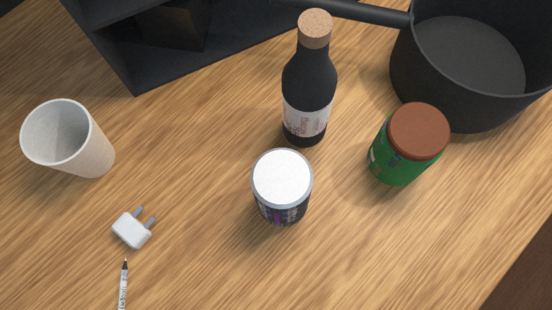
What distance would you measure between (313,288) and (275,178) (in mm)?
167

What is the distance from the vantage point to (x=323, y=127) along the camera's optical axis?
506 mm

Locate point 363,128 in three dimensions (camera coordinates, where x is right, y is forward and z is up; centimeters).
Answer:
(12.0, 56.1, 3.7)

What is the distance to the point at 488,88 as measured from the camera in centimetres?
57.2

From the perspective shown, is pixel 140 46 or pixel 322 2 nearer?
pixel 322 2

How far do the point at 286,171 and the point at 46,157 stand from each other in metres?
0.300

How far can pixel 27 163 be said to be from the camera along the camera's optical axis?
1.824ft

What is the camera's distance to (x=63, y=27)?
0.627 metres

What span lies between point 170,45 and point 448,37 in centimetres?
40.9

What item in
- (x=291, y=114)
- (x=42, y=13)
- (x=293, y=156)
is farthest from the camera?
(x=42, y=13)

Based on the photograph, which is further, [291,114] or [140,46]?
[140,46]

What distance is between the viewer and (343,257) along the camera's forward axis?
19.91 inches

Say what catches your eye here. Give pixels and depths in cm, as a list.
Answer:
- plug (133, 228): 50.0 cm
- bottle (308, 81): 40.1 cm
- jar (408, 143): 43.2 cm
- can (281, 186): 41.2 cm

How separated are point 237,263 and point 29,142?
284mm

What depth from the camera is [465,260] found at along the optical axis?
0.501 meters

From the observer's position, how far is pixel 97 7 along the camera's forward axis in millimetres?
445

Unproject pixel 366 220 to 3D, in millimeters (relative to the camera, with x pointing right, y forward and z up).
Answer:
(116, 520, -84)

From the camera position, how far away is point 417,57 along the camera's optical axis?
480 millimetres
